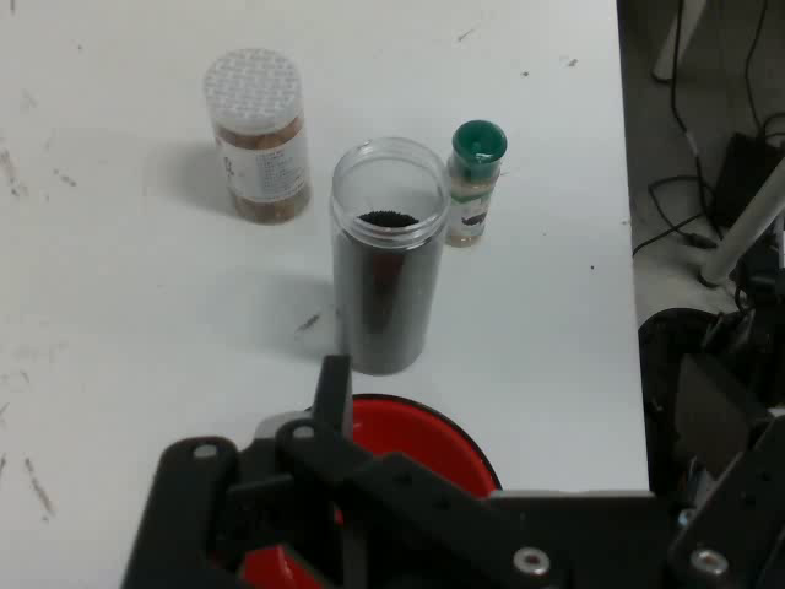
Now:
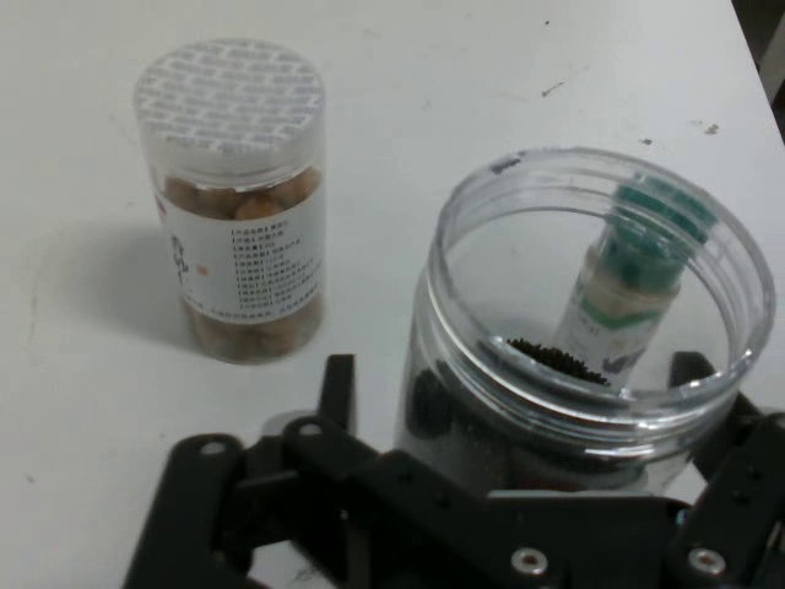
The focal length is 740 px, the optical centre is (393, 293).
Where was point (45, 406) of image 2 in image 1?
[160, 248]
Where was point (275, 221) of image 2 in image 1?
[278, 149]
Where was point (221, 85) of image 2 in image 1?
[247, 78]
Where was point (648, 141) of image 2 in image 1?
[526, 74]
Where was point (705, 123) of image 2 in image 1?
[569, 58]
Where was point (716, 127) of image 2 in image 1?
[576, 60]
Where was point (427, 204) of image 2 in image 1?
[375, 123]
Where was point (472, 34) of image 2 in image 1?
out of view
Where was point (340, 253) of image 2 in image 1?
[320, 157]
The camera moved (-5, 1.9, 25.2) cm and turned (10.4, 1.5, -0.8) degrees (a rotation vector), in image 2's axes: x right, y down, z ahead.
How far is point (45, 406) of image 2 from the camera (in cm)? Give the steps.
Match in image 1: (160, 248)
Lens distortion: small
Corrected for the turn = (160, 248) rotated by (-10.4, -1.5, 0.8) degrees = (137, 380)
Disparity in x = 137 - 45 = 92 px
Pixels from centre = 137 - 393 = -256 px
Depth = (focal length · move right - pixels from centre · move ahead) / disparity = (740 · (-5) - (-256) · 25.2) / 92 = (-3700 - (-6451.2)) / 92 = 2751.2 / 92 = 29.9 cm
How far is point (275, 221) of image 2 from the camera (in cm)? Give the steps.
Match in image 1: (278, 149)
Lens distortion: small
Corrected for the turn = (278, 149) rotated by (-10.4, -1.5, 0.8) degrees = (261, 283)
Disparity in y = 283 - 221 = 62 px
Pixels from centre = 283 - 293 = -10 px
Depth = (focal length · move down - pixels from centre · move ahead) / disparity = (740 · 1.9 - (-10) · 25.2) / 62 = (1406 - (-252)) / 62 = 1658 / 62 = 26.7 cm
